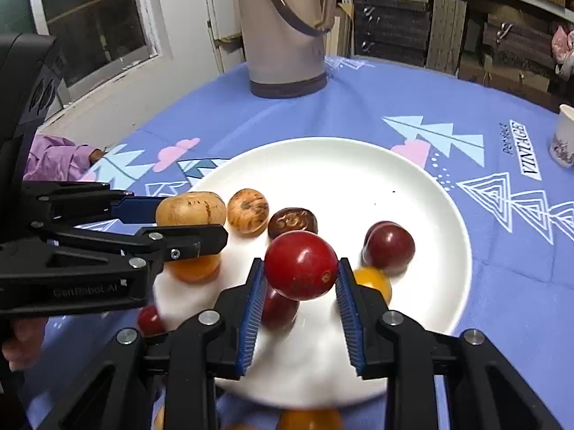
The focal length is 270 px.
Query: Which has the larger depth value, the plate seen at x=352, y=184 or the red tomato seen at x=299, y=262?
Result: The plate
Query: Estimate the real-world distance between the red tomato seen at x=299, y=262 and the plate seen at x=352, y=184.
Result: 0.188 metres
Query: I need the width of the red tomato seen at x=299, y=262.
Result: 0.030 metres
